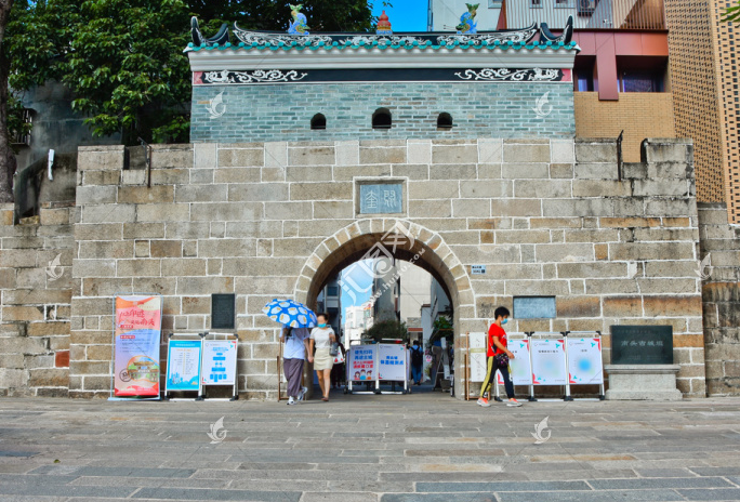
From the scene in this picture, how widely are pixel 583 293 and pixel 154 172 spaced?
726cm

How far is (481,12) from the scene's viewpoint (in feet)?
83.2

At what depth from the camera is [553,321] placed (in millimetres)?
11060

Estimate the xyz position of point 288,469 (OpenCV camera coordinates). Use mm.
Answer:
(-681, 1818, 5814)

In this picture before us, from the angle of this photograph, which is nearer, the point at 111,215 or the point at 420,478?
the point at 420,478

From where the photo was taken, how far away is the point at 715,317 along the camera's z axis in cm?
1134

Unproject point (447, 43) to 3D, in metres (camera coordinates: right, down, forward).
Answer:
(1.30, -3.47, 11.80)

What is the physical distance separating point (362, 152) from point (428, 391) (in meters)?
6.37

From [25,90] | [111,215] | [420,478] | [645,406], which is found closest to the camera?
[420,478]

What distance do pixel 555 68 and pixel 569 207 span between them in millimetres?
2431

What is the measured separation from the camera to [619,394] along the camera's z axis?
422 inches

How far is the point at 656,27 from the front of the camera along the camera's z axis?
708 inches

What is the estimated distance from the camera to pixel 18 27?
51.5 feet

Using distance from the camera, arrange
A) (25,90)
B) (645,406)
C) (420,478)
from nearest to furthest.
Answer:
(420,478) → (645,406) → (25,90)

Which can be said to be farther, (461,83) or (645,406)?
(461,83)

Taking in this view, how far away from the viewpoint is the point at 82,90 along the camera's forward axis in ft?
50.0

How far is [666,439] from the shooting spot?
6.92 m

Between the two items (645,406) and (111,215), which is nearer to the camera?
(645,406)

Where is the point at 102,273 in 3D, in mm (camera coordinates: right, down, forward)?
(-4342, 362, 11423)

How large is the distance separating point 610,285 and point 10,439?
859 centimetres

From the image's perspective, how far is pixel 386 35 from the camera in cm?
1189

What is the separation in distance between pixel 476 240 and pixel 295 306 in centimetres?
313

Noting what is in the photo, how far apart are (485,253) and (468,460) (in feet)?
18.4
